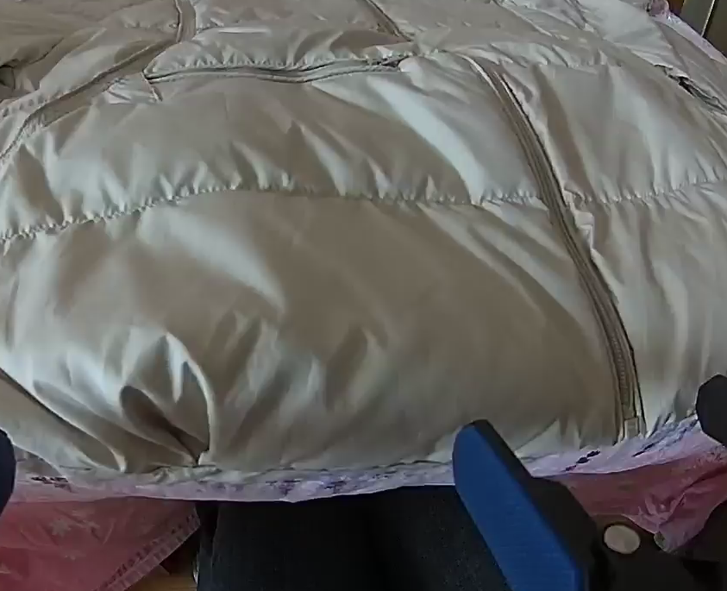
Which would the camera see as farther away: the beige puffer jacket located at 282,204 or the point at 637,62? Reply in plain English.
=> Farther: the point at 637,62
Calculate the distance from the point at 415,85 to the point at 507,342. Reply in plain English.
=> Roughly 5.2 inches in a straight line.
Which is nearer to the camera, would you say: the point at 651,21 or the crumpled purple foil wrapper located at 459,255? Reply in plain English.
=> I'd need a view that shows the crumpled purple foil wrapper, and this one doesn't.
